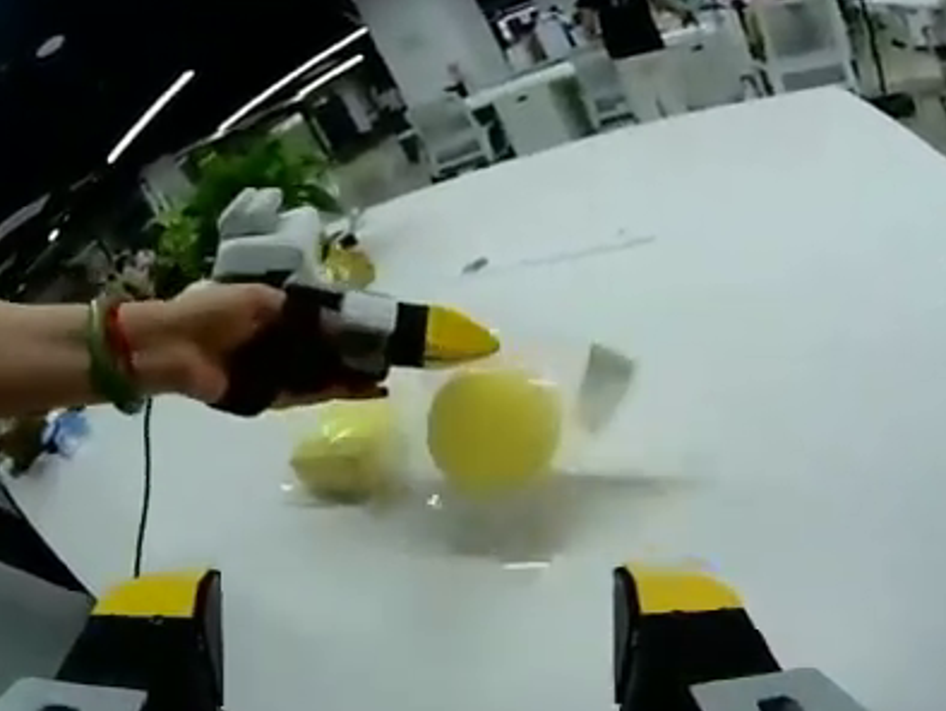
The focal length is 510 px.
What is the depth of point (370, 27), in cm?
479.3
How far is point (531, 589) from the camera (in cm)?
26.4
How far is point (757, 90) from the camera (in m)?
2.162
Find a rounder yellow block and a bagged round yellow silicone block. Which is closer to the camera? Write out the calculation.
Rounder yellow block: pixel (495, 421), depth: about 30.5 cm
Bagged round yellow silicone block: pixel (346, 462), depth: about 39.5 cm
Comparison: 30.5 < 39.5
Answer: rounder yellow block
